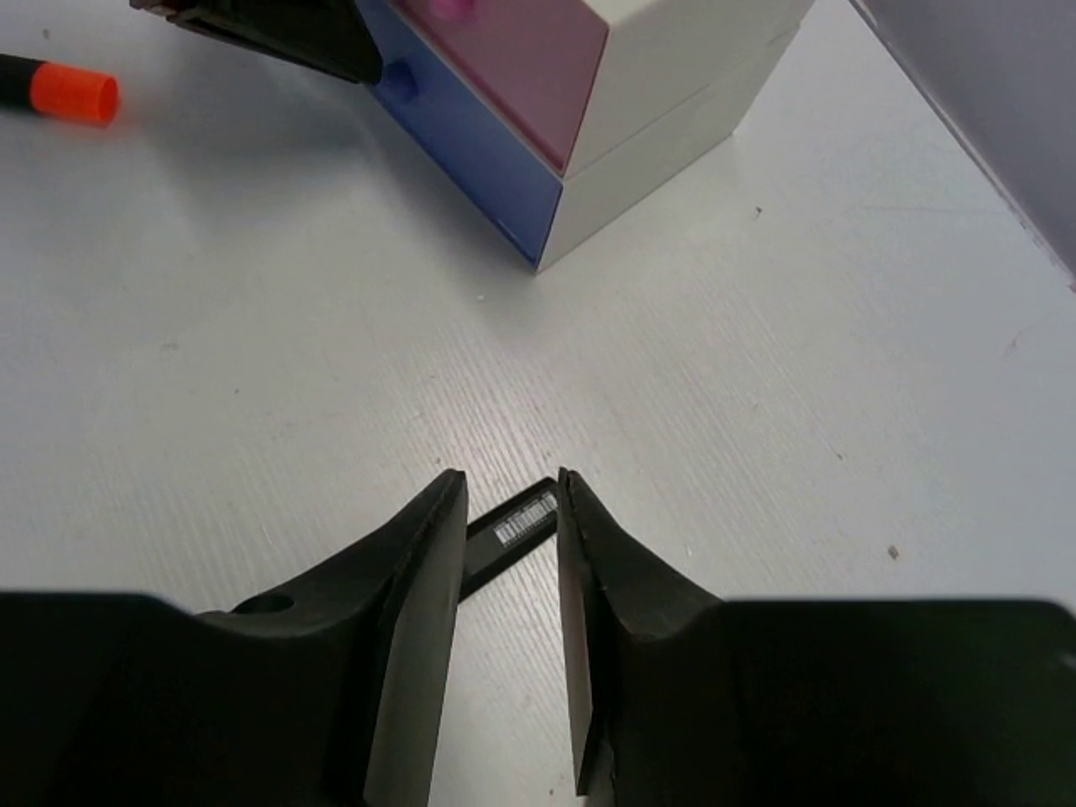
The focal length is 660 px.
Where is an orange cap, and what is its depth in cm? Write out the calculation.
Position in the image: (69, 93)
Endpoints: (69, 118), (80, 69)
Span in pixels = √((80 - 69)² + (118 - 69)²) = 50 px
Actual span ≈ 2.5 cm
Distance = focal length × actual span / span in pixels = 660 × 2.5 / 50 = 33.0 cm
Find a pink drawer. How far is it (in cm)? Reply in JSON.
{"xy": [528, 54], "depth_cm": 24.5}
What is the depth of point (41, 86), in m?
0.33
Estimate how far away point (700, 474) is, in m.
0.34
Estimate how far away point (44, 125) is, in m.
0.34
